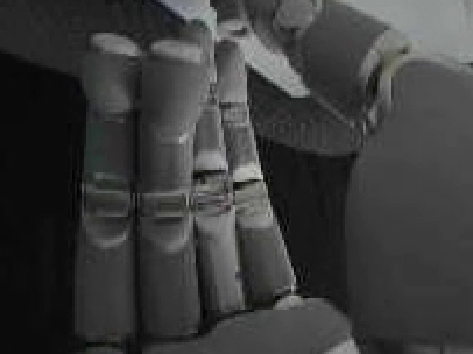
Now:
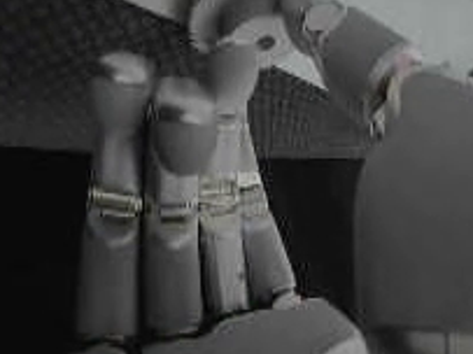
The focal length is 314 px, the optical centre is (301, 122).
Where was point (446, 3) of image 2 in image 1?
out of view
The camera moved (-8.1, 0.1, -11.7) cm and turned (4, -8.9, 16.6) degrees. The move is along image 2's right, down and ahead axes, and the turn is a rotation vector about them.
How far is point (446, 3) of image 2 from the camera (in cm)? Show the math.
Same point in image 1: out of view, so can't triangulate
Estimated depth: about 19.3 cm
